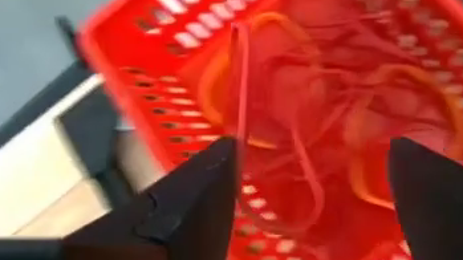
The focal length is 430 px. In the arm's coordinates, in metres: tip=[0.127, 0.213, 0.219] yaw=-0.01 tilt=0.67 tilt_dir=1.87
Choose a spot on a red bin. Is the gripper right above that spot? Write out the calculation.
Red bin: pixel (169, 29)
Going straight down, the gripper lands at: (346, 180)
Error right in the image ≈ -0.071 m
Error up in the image ≈ 0.063 m
Image right, in the arm's axes = (cos(yaw), sin(yaw)) = (cos(-0.01), sin(-0.01)) = (1.000, -0.010)
Image up, in the arm's axes = (-sin(yaw), cos(yaw)) = (0.010, 1.000)
Move = error right * image right + error up * image up = -0.071 * (1.000, -0.010) + 0.063 * (0.010, 1.000) = (-0.070, 0.064) m
Goal = tip + move = (0.127, 0.213) + (-0.070, 0.064) = (0.057, 0.277) m
Length of the move = sqrt((-0.070)^2 + 0.064^2) = 0.095 m
Lined up (within 0.02 m)? 0.095 >= 0.02, so no
